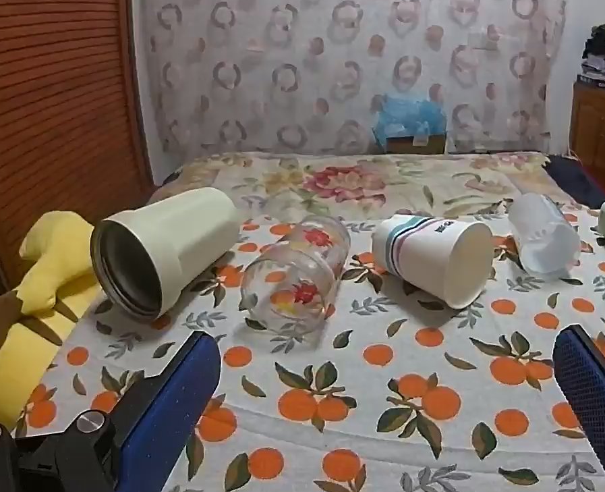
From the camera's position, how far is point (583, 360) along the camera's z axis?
80mm

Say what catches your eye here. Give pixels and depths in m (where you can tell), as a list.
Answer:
- white striped paper cup (436, 256): 0.294 m
- clear plastic cup (543, 232)
- cream tumbler (162, 248): 0.314 m
- clear flowered glass (293, 279)
- orange-print cloth (388, 431): 0.225 m
- louvred wardrobe (17, 25)

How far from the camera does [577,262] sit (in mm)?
344

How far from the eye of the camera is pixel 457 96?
79.56 inches

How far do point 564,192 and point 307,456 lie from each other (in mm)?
1275

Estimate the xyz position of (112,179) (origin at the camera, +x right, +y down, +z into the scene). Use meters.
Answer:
(-0.589, -0.187, 1.168)

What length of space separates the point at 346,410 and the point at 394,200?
996mm

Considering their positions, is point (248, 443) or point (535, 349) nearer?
point (248, 443)

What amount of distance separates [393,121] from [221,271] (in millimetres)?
1879

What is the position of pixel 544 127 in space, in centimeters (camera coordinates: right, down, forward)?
(135.0, -66.6, 198.3)

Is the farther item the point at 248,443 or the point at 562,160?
the point at 562,160

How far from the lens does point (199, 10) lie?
76.39 inches

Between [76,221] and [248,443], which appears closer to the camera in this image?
[248,443]

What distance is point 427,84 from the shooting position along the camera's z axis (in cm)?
202.8

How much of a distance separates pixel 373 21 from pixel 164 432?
2.21 meters

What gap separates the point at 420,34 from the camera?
6.239 feet

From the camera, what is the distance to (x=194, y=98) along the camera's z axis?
2.18 metres

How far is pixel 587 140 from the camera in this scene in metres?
1.84
